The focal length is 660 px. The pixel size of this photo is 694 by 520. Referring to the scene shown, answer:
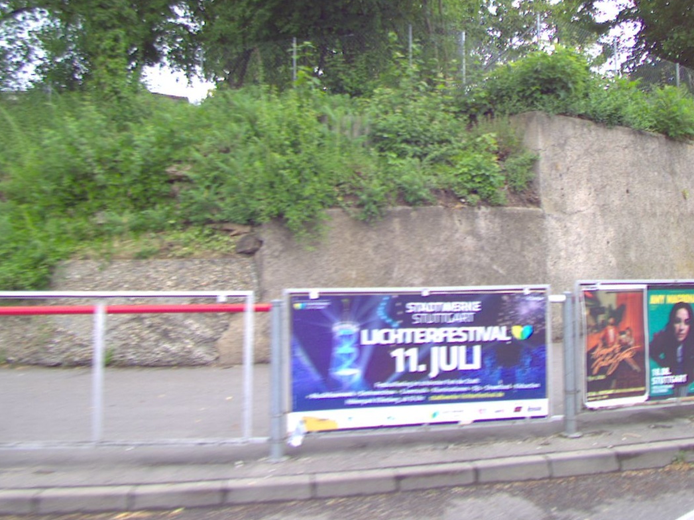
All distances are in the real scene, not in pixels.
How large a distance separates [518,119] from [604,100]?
1966mm

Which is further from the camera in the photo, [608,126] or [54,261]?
[608,126]

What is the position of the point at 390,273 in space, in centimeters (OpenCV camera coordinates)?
(54, 16, 811)

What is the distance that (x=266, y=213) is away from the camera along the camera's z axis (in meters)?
7.96

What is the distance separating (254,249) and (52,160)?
304 cm

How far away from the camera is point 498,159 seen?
906 centimetres

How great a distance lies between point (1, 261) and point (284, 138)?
3.67m

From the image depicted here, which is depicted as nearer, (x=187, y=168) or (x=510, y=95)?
(x=187, y=168)

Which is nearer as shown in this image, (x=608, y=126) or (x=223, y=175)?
(x=223, y=175)

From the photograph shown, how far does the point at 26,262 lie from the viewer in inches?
310

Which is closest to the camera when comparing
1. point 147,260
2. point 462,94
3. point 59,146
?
point 147,260

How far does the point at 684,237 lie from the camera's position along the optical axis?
11983mm

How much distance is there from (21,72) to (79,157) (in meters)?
9.00

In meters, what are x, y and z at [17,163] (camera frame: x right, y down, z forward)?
(-4.95, -1.40, 10.12)

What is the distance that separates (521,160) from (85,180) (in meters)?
6.10

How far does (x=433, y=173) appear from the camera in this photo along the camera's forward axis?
8601mm

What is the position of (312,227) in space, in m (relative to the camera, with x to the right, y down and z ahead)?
(-0.41, -0.38, 7.92)

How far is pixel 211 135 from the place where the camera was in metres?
9.18

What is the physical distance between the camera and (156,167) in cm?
877

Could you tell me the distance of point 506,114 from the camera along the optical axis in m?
10.4

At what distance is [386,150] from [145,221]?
10.8 ft

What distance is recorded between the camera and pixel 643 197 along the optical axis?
1125cm

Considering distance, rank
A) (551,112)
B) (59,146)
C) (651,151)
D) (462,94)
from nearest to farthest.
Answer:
1. (59,146)
2. (551,112)
3. (462,94)
4. (651,151)
